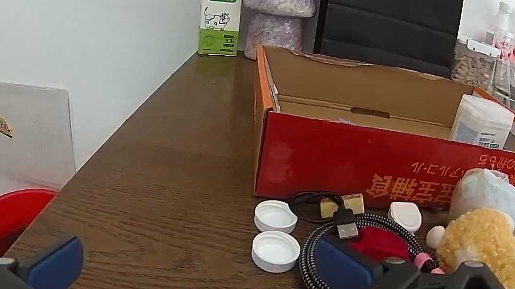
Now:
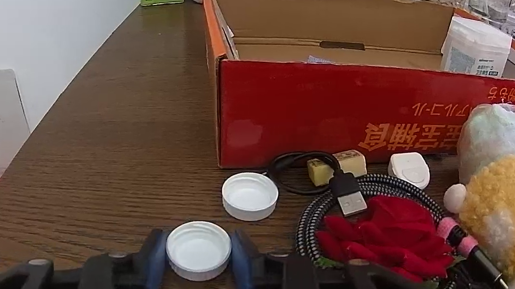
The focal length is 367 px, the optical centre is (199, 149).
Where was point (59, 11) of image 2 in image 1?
[121, 46]
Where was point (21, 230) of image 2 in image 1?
[91, 217]
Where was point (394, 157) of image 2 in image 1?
[393, 204]
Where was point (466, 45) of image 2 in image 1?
[470, 119]
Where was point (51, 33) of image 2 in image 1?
[110, 63]
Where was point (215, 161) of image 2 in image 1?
[251, 189]
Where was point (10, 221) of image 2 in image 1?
[81, 209]
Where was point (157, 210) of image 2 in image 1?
[202, 219]
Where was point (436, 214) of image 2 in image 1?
[419, 248]
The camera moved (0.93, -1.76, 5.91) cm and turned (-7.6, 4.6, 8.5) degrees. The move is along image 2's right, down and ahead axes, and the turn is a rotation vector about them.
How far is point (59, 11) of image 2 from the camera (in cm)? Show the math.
Same point in image 1: (121, 46)
Lens distortion: too large to triangulate
Depth ≈ 68.9 cm
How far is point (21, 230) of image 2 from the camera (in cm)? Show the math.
Same point in image 1: (91, 217)
Lens distortion: too large to triangulate
Depth ≈ 18.3 cm
